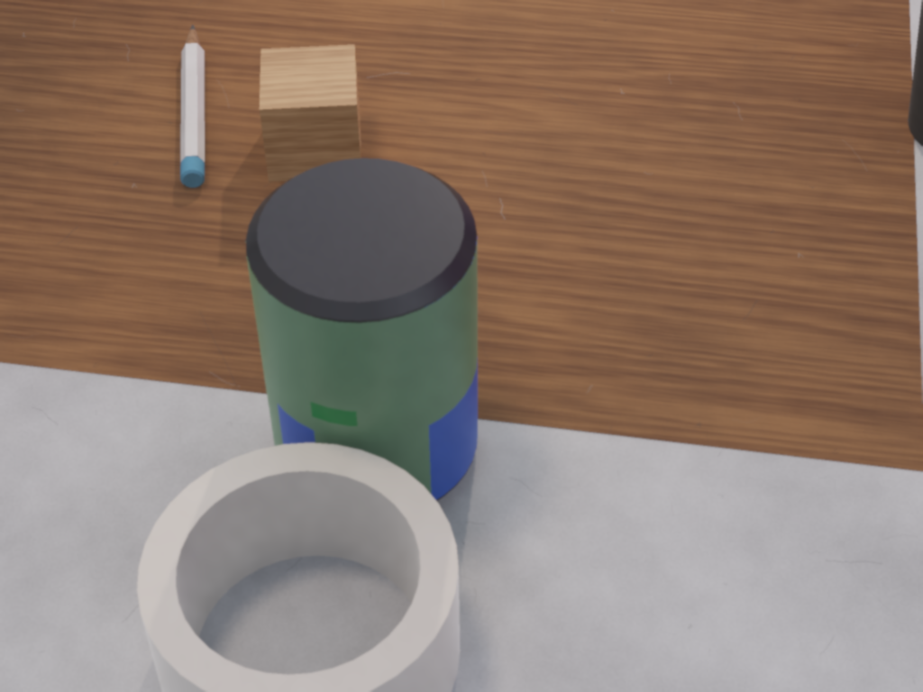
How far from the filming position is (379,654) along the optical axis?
49.5 centimetres

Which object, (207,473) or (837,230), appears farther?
(837,230)

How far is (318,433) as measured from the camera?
1.813 ft

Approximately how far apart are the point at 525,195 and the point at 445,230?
0.581 feet

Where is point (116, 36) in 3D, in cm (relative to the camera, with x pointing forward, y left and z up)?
(77.4, 16.1, 14.4)

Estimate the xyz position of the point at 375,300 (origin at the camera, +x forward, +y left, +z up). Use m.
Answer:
(0.506, 0.026, 0.014)

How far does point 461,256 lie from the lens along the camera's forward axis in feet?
1.708

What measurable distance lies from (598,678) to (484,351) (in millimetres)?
148

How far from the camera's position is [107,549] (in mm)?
580

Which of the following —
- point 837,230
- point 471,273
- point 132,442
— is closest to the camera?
point 471,273

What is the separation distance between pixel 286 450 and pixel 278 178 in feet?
0.626

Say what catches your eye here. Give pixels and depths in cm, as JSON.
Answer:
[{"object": "can", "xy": [370, 314], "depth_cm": 50.6}]

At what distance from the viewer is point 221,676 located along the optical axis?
1.608 ft

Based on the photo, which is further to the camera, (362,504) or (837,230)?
(837,230)

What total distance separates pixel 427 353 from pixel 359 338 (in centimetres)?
2.6

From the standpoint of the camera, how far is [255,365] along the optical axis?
636 mm

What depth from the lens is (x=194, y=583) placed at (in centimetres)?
54.0

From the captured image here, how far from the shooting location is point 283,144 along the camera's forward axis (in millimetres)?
691
